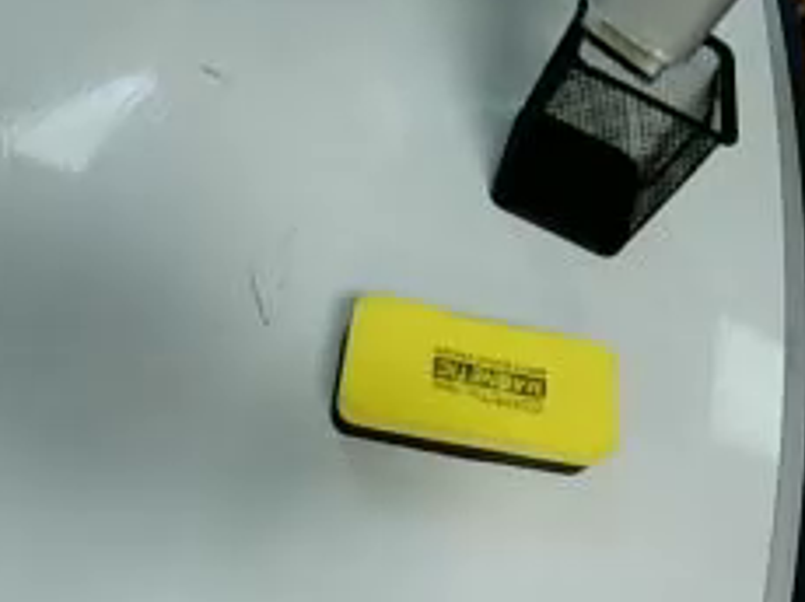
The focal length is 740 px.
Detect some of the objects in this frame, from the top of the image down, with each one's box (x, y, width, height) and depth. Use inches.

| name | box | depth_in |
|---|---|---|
| black mesh pen holder | [494, 21, 244, 235] | 12.1 |
| yellow whiteboard eraser | [332, 294, 288, 178] | 10.8 |

